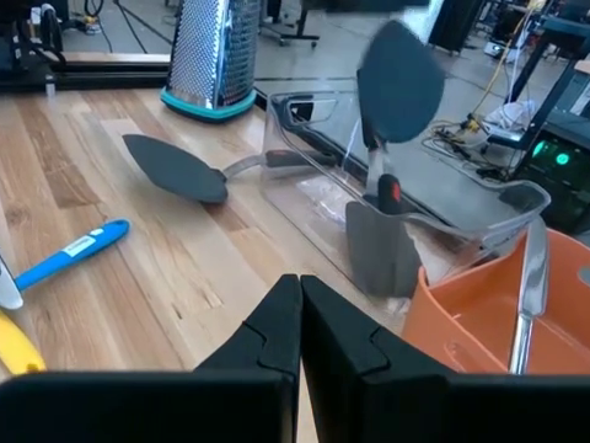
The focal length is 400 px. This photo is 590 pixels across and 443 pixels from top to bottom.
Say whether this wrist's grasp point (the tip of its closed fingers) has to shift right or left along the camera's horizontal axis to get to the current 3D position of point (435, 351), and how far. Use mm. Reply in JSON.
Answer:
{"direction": "right", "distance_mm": 89}

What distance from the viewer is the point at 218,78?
54.9cm

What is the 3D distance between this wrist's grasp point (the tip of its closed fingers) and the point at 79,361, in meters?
0.21

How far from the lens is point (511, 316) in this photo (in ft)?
1.28

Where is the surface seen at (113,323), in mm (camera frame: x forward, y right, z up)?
(278, -130, -73)

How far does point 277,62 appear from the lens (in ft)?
12.93

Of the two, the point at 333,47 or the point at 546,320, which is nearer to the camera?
the point at 546,320

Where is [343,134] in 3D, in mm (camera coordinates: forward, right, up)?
(530, 62, 113)

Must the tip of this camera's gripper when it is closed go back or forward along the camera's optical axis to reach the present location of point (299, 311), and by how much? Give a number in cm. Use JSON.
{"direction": "back", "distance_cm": 2.9}

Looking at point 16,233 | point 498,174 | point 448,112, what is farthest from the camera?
point 448,112

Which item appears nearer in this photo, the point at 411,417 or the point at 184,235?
the point at 411,417

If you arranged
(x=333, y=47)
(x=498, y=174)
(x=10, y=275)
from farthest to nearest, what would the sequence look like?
(x=333, y=47) → (x=498, y=174) → (x=10, y=275)

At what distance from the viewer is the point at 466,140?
10.946 feet

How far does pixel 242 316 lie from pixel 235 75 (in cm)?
38.8

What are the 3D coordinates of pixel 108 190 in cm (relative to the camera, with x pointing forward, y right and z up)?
(40.0, -19.3, 3.3)

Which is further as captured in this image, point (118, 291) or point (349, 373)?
point (118, 291)

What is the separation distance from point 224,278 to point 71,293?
0.12m

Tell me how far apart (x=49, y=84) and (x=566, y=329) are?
67.1 centimetres

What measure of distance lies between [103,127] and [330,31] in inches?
217.16

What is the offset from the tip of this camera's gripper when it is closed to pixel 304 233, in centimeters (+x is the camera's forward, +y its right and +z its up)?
(31.5, 0.7, 0.7)

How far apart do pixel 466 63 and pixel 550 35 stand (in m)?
2.89

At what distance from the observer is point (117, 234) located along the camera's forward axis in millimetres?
338

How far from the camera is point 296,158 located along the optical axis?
507 millimetres

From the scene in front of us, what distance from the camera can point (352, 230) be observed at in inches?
16.34

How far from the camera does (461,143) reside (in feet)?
10.83

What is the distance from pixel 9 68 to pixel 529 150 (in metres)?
2.82

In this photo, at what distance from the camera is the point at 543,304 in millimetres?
333
